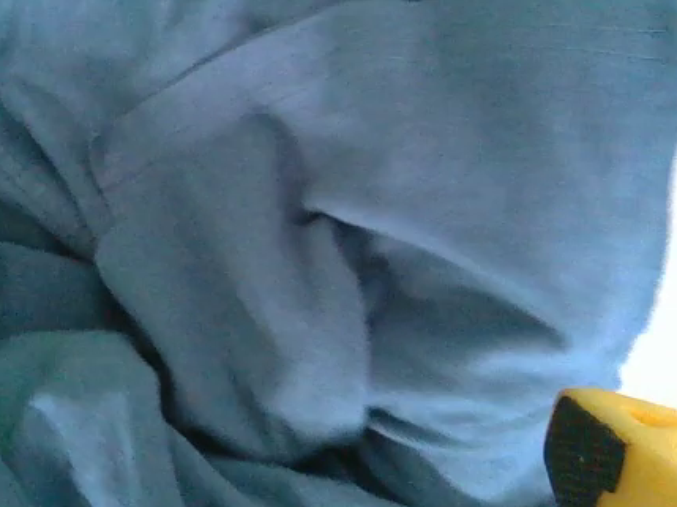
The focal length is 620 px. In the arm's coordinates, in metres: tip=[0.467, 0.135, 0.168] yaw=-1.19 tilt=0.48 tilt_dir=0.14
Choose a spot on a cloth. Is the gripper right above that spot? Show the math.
Cloth: pixel (215, 135)
Where the gripper would land: (227, 332)
Offset right in the image ≈ -0.001 m
Offset up in the image ≈ 0.051 m
Image right, in the arm's axes = (cos(yaw), sin(yaw)) = (cos(-1.19), sin(-1.19)) = (0.372, -0.928)
Image up, in the arm's axes = (-sin(yaw), cos(yaw)) = (0.928, 0.372)
Move = offset right × image right + offset up × image up = -0.001 × (0.372, -0.928) + 0.051 × (0.928, 0.372) = (0.047, 0.020) m
New position = tip + move = (0.467, 0.135) + (0.047, 0.020) = (0.514, 0.155) m
Length of the move = √(0.047² + 0.020²) = 0.051 m
Lined up (within 0.02 m)? 0.051 ≥ 0.02, so no
